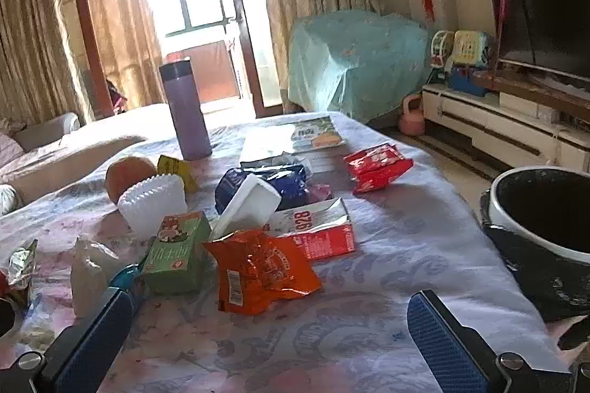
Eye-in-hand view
* **nearest to cam (the orange snack wrapper at <261, 268>|the purple flask):** The orange snack wrapper.
* **the orange snack wrapper at <261, 268> - width:** 7.0 cm.
